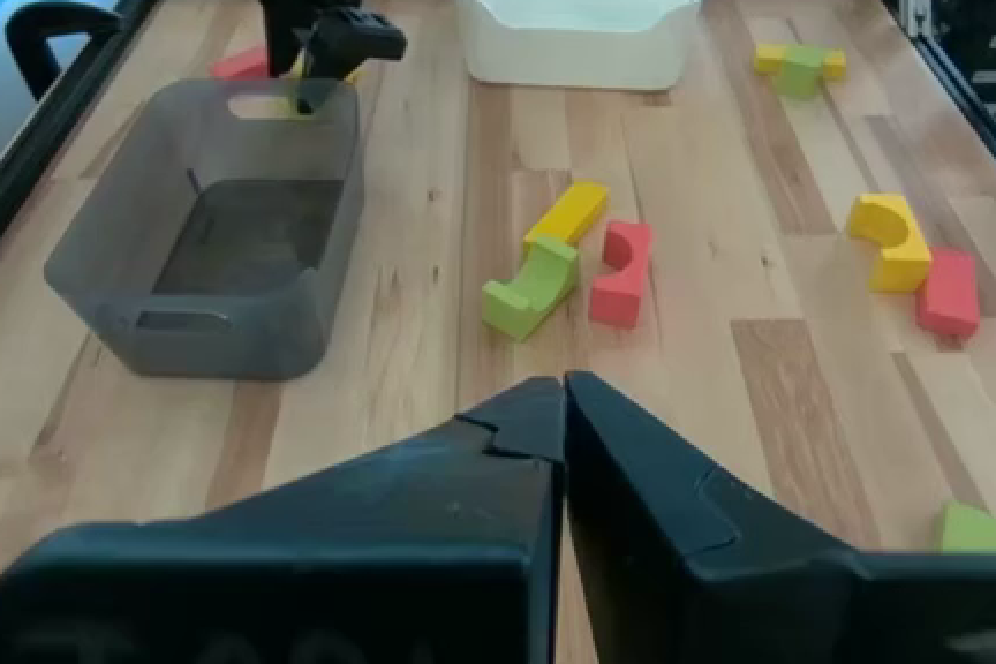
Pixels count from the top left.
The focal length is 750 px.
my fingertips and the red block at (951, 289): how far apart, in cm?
Approx. 42.7 cm.
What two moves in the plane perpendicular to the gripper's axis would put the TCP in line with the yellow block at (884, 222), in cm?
Right: 24.4 cm / down: 7.6 cm.
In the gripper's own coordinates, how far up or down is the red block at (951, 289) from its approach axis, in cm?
Down: 10.4 cm.
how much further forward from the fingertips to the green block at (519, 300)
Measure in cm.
Approx. 30.5 cm.
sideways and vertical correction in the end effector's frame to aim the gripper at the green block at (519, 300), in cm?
Right: 0.6 cm / down: 10.6 cm.
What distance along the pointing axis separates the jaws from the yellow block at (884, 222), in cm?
Approx. 36.8 cm.
